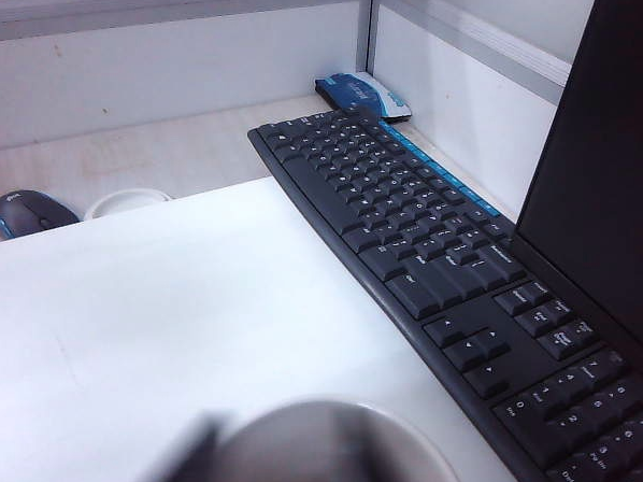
* **forward gap from the fingertips along the tool axis to the black keyboard seen at 443,260:** 23.0 cm.
